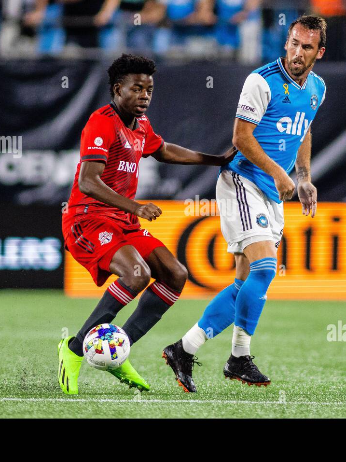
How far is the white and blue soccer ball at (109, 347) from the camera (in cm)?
523.4
